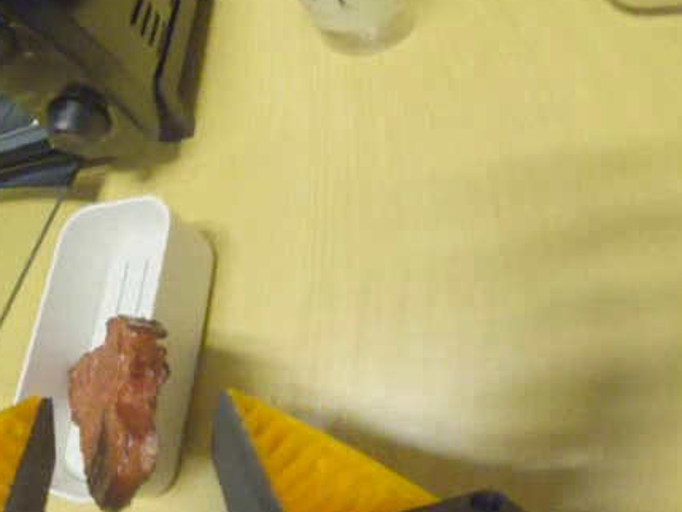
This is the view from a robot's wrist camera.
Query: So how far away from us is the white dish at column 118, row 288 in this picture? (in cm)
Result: Estimated at 22.2 cm.
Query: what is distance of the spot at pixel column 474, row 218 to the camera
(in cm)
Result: Close to 20.5 cm.
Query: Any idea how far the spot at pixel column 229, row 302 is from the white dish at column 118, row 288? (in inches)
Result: That's roughly 2.1 in.
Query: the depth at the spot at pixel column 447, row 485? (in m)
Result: 0.160 m, roughly.
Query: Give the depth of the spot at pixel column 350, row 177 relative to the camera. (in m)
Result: Approximately 0.235 m.
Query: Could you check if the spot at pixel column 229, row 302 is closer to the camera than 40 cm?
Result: Yep.
